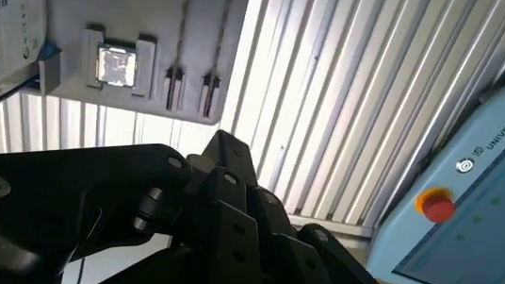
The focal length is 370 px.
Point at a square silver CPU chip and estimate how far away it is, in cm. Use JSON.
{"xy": [117, 61], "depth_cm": 33.8}
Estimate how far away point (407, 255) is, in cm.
43.7
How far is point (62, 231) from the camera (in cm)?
7.2
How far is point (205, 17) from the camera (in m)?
0.328
